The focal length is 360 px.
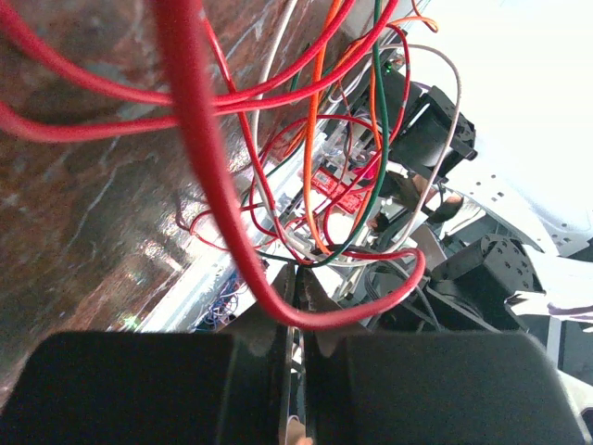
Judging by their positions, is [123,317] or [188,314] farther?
[188,314]

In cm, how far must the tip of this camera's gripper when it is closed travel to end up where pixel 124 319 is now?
7.3

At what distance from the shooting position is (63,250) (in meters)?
0.069

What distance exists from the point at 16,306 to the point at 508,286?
29.8 centimetres

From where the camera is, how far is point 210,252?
9.77 inches

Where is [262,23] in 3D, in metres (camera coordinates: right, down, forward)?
(-0.008, -0.047, 0.084)

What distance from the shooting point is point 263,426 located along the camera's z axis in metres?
0.057

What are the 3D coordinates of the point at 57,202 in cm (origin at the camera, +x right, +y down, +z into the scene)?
(-3.8, -0.3, 5.7)

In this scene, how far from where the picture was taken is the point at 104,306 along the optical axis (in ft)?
0.381

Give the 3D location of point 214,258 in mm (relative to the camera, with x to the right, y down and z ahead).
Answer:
(-62, 26, 272)

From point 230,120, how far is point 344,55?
0.118 m

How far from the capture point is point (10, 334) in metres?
0.072

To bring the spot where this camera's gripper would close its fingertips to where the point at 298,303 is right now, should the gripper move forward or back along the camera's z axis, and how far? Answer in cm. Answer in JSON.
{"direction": "back", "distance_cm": 4.9}

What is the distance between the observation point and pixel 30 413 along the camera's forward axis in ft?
0.099

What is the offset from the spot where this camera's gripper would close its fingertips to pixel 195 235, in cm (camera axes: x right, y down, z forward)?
(-4.3, -1.3, 2.4)

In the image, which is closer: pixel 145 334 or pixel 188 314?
pixel 145 334

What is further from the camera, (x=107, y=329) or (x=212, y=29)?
(x=107, y=329)

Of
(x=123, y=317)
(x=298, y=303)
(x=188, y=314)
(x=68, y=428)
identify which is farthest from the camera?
(x=188, y=314)

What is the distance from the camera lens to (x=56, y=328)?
3.60 inches

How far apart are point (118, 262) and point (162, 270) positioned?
0.060 metres

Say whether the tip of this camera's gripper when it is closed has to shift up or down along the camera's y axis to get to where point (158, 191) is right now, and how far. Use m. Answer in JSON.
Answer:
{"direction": "up", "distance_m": 0.026}

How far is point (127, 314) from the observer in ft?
0.504

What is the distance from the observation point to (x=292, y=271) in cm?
13.5

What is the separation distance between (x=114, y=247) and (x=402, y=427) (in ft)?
0.271

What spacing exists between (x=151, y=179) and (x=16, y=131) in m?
0.043

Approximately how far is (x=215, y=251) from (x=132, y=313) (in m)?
0.101

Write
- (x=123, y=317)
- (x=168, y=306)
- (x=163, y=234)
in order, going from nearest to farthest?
(x=163, y=234) → (x=123, y=317) → (x=168, y=306)
